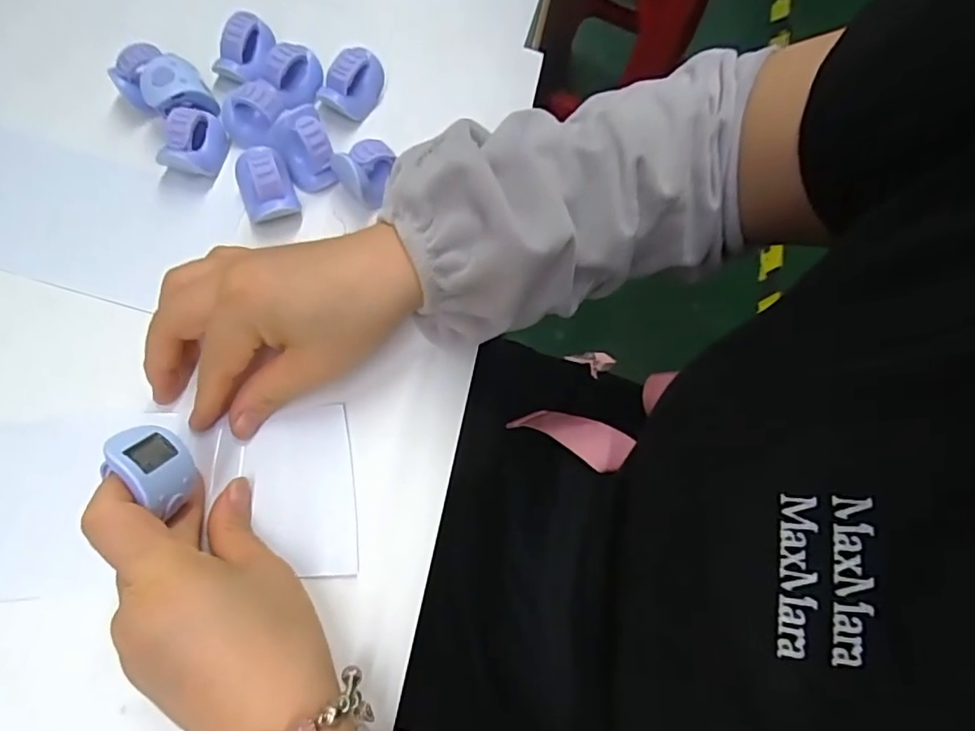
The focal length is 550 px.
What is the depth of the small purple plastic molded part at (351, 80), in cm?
33.5
